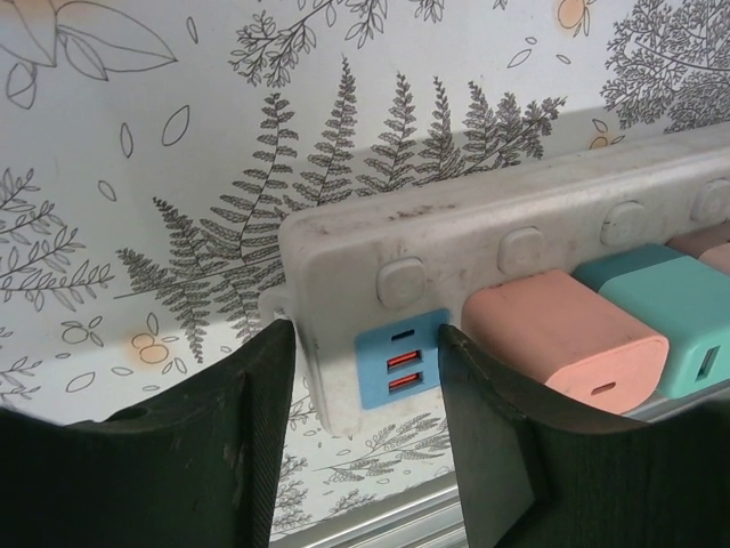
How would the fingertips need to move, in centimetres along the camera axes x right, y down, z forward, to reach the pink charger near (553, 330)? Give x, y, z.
5.2, -0.3, -2.6

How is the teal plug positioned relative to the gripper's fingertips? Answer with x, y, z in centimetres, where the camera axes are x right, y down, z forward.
9.2, -1.5, -1.3

